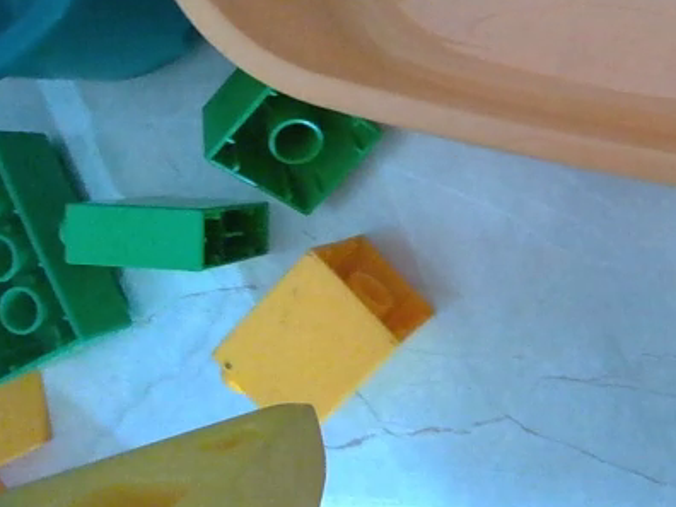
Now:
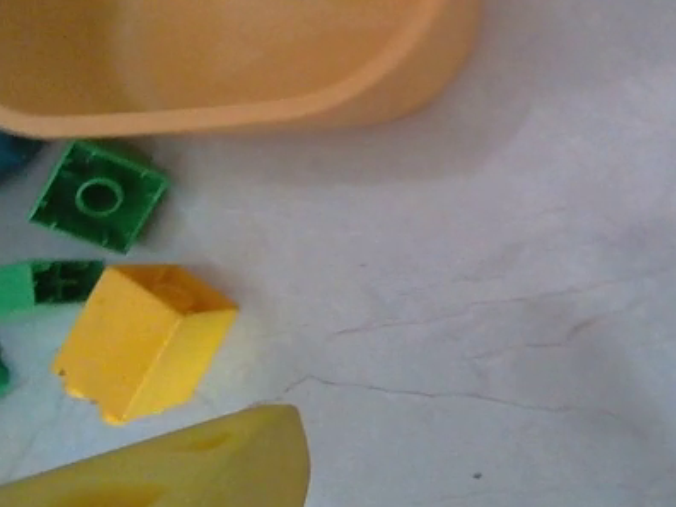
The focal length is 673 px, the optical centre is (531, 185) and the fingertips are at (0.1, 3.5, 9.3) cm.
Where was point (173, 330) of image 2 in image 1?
[369, 341]
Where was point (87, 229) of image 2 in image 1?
[272, 179]
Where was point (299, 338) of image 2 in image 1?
[505, 370]
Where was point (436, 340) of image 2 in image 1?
out of view
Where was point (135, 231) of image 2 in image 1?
[327, 190]
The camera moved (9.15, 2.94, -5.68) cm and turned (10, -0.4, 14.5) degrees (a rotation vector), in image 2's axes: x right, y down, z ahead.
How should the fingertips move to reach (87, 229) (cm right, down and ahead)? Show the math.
Same point in image 1: (272, 179)
Lens distortion: small
Corrected for the turn = (272, 179) rotated by (-10, 0.4, -14.5) degrees = (294, 362)
Disparity in x = 294 - 87 = 207 px
Pixels from centre = 294 - 531 = -237 px
Depth = (focal length · move right - pixels from centre · move ahead) / disparity = (673 · 9.15 - (-237) · (-5.68)) / 207 = (6157.95 - 1346.16) / 207 = 4811.79 / 207 = 23.2 cm
Right of the camera ≈ -15.5 cm
Down from the camera ≈ 1.6 cm
Offset = (right, down, depth) - fingertips = (-15.5, 1.6, 23.2) - (0.1, 3.5, 9.3) = (-15.6, -1.9, 13.9) cm
Between the fingers? no
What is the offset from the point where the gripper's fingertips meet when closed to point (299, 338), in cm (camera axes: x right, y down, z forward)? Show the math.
Same point in image 1: (505, 370)
Lens distortion: small
Corrected for the turn = (505, 370) rotated by (-10, 0.4, -14.5) degrees = (574, 503)
Disparity in x = 574 - 299 = 275 px
Pixels from centre = 574 - 531 = 43 px
Depth = (focal length · move right - pixels from centre · move ahead) / disparity = (673 · 9.15 - 43 · (-5.68)) / 275 = (6157.95 - (-244.24)) / 275 = 6402.19 / 275 = 23.3 cm
Right of the camera = (x - centre x) · depth / focal length = (299 - 531) · 23.3 / 673 = -8.0 cm
Down from the camera = (y - centre y) · depth / focal length = (338 - 185) · 23.3 / 673 = 5.3 cm
Offset = (right, down, depth) - fingertips = (-8.0, 5.3, 23.3) - (0.1, 3.5, 9.3) = (-8.1, 1.8, 14.0) cm
Between the fingers? no
